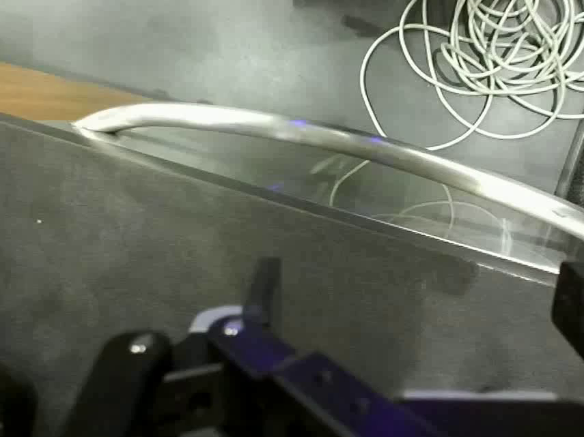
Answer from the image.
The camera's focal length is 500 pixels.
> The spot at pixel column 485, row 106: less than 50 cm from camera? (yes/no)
No.
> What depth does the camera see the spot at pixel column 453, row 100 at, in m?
1.097
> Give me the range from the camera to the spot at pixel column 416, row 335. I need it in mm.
352
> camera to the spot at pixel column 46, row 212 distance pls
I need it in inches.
16.8
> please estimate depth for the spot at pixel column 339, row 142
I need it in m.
0.424
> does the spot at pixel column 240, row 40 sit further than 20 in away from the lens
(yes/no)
Yes.
